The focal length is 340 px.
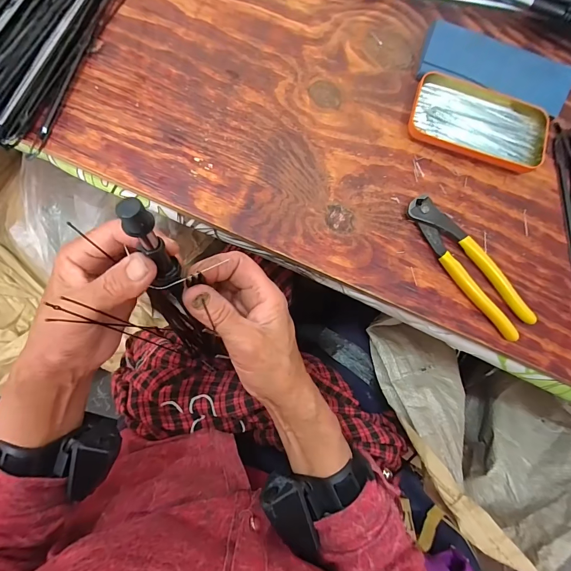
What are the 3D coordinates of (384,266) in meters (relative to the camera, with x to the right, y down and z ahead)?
(0.099, -0.019, 0.342)

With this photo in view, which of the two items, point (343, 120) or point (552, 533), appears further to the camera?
point (552, 533)

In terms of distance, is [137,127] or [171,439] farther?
[171,439]

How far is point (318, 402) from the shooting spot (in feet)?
0.923

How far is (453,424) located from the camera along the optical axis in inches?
18.31

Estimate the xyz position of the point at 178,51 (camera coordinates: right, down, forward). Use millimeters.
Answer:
(-111, -243, 354)

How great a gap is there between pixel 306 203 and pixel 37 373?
265 millimetres

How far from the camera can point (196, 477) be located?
36.4 centimetres

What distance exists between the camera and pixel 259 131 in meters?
0.350

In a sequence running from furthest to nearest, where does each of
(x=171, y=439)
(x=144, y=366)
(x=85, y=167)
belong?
(x=144, y=366), (x=171, y=439), (x=85, y=167)

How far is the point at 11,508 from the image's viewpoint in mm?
261

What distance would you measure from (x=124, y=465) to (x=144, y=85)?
0.415m

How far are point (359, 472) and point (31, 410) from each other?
268mm

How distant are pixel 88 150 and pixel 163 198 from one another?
0.280 ft

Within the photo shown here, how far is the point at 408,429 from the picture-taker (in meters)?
0.459

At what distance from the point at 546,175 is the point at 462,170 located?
3.83 inches

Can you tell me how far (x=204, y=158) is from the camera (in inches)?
13.38

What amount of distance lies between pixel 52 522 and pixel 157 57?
44.5 centimetres

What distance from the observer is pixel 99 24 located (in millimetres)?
347

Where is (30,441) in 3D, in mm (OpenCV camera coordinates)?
(-197, 121, 265)

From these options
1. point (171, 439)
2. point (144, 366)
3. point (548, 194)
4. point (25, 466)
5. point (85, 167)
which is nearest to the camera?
point (25, 466)

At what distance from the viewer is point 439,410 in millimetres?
471

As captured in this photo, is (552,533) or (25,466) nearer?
(25,466)
